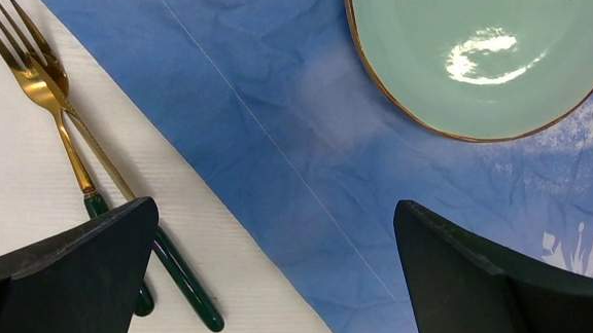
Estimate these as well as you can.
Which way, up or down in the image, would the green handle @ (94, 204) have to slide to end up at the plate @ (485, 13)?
up
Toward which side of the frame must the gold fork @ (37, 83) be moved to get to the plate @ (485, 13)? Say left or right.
right
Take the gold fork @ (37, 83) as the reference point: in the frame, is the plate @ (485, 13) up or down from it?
up
